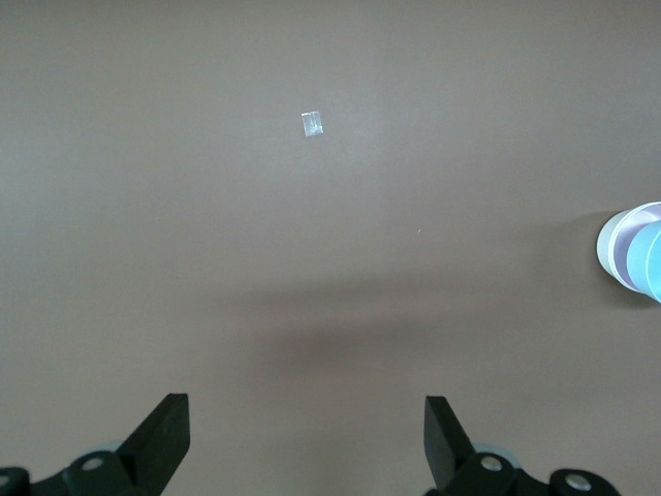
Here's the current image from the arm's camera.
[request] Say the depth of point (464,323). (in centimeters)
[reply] 56.7 centimeters.
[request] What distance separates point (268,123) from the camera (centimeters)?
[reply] 53.1 centimeters.
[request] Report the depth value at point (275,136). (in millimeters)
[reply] 534 millimeters.
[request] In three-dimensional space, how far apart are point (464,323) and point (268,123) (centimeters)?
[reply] 38.8 centimeters.
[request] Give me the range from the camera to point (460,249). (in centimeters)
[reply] 55.2 centimeters.
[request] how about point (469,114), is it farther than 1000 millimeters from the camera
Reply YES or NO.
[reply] NO.
